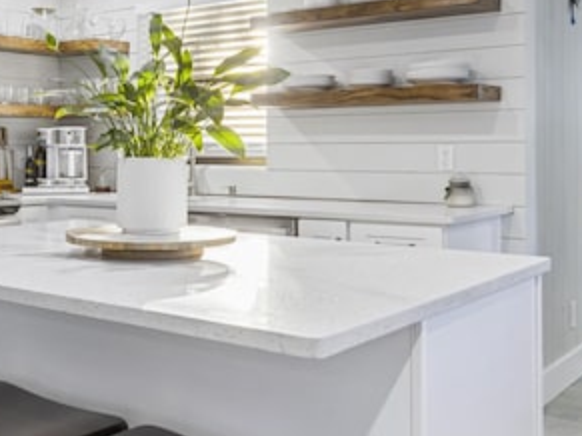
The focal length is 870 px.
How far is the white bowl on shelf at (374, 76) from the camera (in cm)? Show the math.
Endpoints: (348, 76), (394, 76)
Real size ≈ 21.8 cm
Size in the image = 394 - 348 = 46 px
Distance = focal length * real size / size in the image = 870 * 21.8 / 46 = 412.3 cm
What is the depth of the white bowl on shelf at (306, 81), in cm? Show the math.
Endpoints: (284, 81), (336, 81)
Real size ≈ 26.0 cm
Size in the image = 336 - 284 = 52 px
Distance = focal length * real size / size in the image = 870 * 26.0 / 52 = 435.0 cm
